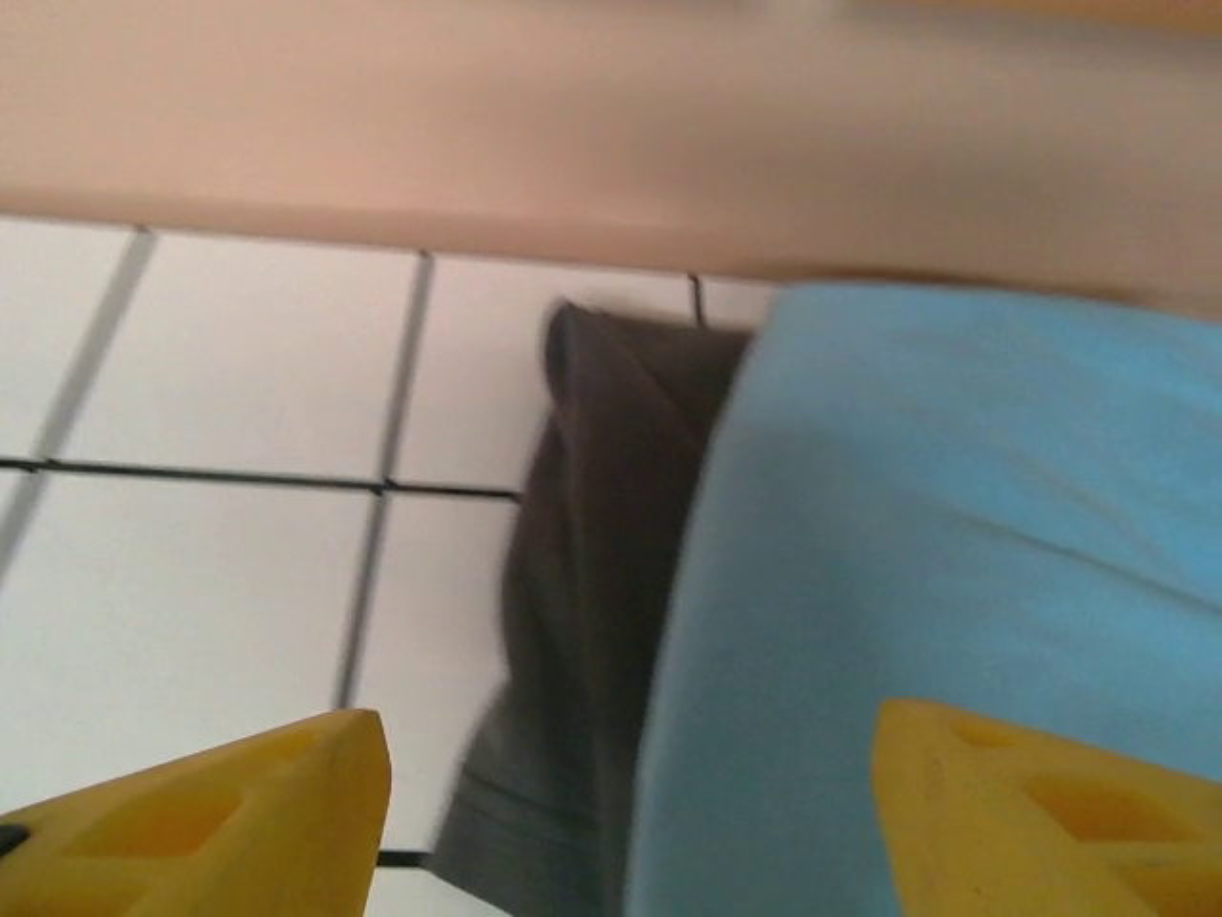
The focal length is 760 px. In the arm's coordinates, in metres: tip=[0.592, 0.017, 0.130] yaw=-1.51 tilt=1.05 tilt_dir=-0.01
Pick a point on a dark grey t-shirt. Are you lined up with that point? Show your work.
Dark grey t-shirt: pixel (594, 575)
Going straight down, the gripper lands at: (584, 835)
Error right in the image ≈ 0.002 m
Error up in the image ≈ 0.057 m
Image right, in the arm's axes = (cos(yaw), sin(yaw)) = (cos(-1.51), sin(-1.51)) = (0.061, -0.998)
Image up, in the arm's axes = (-sin(yaw), cos(yaw)) = (0.998, 0.061)
Move = error right · image right + error up · image up = 0.002 · (0.061, -0.998) + 0.057 · (0.998, 0.061) = (0.057, 0.001) m
Target = tip + move = (0.592, 0.017) + (0.057, 0.001) = (0.649, 0.018) m
Distance to move = √(0.057² + 0.001²) = 0.057 m
Lined up (within 0.02 m)? 0.057 ≥ 0.02, so no
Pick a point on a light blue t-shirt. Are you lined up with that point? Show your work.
Light blue t-shirt: pixel (955, 575)
Going straight down, the gripper lands at: (584, 835)
Error right in the image ≈ 0.095 m
Error up in the image ≈ 0.059 m
Image right, in the arm's axes = (cos(yaw), sin(yaw)) = (cos(-1.51), sin(-1.51)) = (0.061, -0.998)
Image up, in the arm's axes = (-sin(yaw), cos(yaw)) = (0.998, 0.061)
Move = error right · image right + error up · image up = 0.095 · (0.061, -0.998) + 0.059 · (0.998, 0.061) = (0.065, -0.091) m
Target = tip + move = (0.592, 0.017) + (0.065, -0.091) = (0.657, -0.074) m
Distance to move = √(0.065² + (-0.091)²) = 0.112 m
Lined up (within 0.02 m)? 0.112 ≥ 0.02, so no
